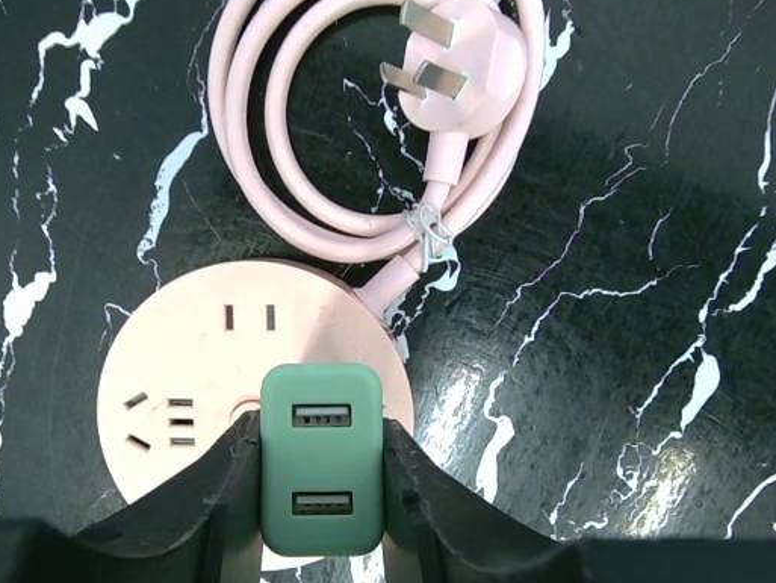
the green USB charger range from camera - 4.9 in
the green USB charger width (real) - 1.0 in
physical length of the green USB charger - 1.6 in
